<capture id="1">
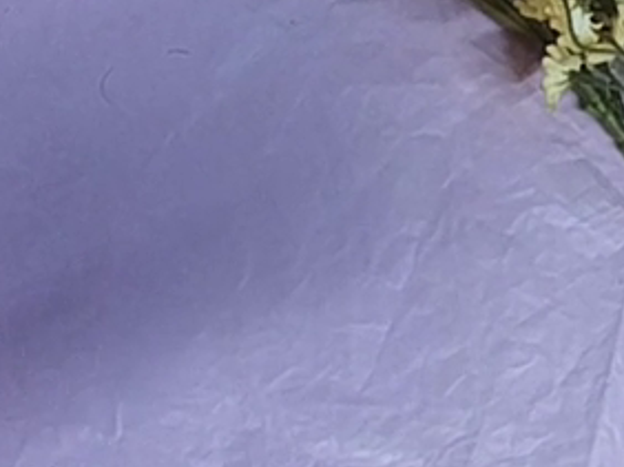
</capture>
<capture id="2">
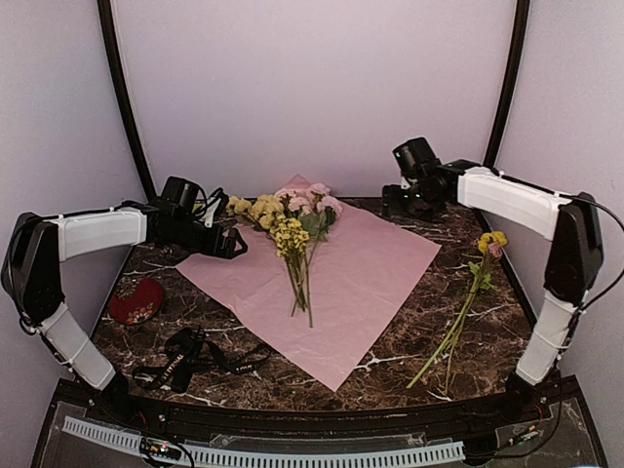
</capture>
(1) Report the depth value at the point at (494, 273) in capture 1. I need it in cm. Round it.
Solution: around 22 cm
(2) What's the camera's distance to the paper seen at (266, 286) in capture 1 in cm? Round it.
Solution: around 21 cm
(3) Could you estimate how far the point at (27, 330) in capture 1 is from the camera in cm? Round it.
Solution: around 21 cm
